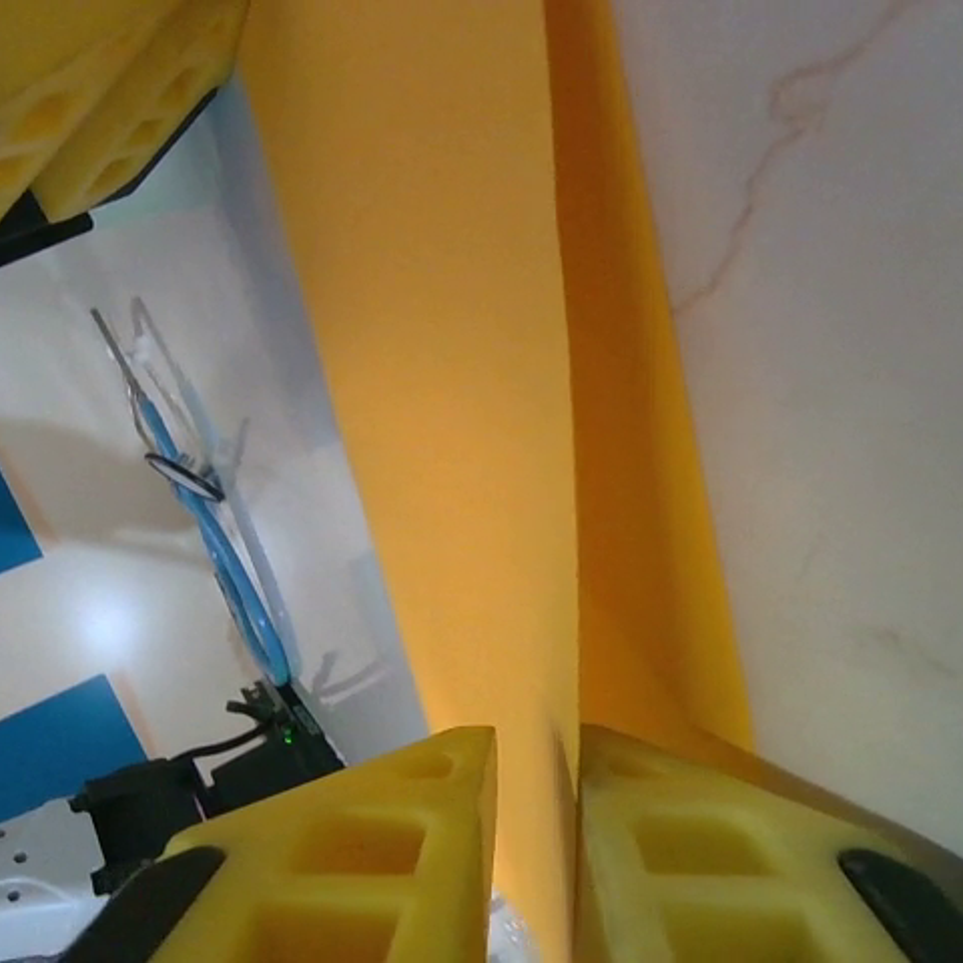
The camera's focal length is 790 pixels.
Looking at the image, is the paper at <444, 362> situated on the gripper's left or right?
left
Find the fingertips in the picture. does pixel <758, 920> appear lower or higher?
lower
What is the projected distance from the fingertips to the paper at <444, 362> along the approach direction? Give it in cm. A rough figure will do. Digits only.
3
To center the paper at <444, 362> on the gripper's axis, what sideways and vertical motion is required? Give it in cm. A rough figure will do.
1 left, 4 up
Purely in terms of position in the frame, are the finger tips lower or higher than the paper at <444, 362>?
lower
